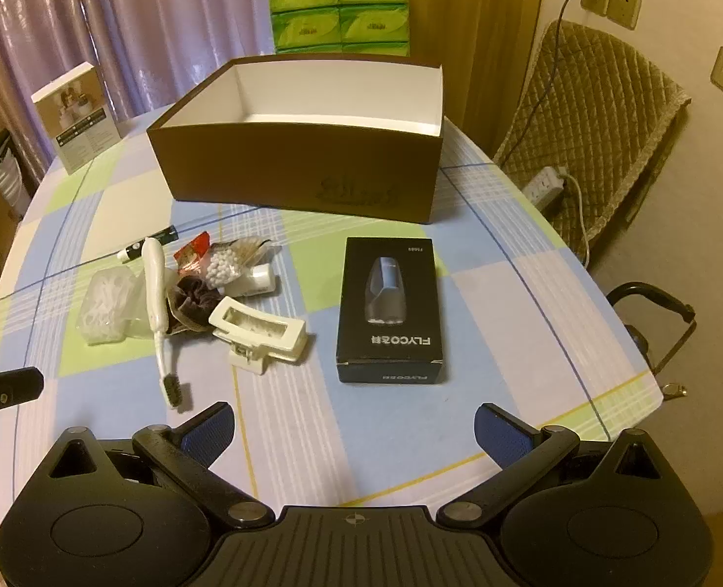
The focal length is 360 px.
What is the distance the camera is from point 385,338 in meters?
0.271

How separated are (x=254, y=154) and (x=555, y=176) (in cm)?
78.0

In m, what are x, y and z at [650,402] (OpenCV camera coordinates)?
(0.288, 0.101, 0.266)

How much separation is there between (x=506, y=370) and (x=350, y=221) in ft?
0.746

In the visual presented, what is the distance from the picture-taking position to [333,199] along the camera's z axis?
1.276 feet

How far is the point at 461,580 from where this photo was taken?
3.8 centimetres

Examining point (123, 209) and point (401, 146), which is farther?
point (123, 209)

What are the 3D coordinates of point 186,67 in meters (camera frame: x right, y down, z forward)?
(-0.685, -0.916, 1.134)

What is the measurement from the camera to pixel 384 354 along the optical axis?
0.263m

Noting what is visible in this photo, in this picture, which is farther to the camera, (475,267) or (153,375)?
(475,267)

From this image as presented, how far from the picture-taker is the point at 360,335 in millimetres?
273

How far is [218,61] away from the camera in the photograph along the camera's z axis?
1.184m

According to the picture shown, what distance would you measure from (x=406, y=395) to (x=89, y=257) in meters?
0.438

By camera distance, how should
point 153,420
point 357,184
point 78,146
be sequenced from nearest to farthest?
point 153,420 → point 357,184 → point 78,146

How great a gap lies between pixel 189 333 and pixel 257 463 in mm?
141

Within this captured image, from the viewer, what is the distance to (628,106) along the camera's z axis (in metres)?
0.626

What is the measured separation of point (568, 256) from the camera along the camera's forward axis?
0.380 meters

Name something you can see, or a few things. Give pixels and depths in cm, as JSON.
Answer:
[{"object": "black shaver box", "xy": [388, 309], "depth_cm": 28.2}, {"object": "quilted chair", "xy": [596, 125], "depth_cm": 74.9}]
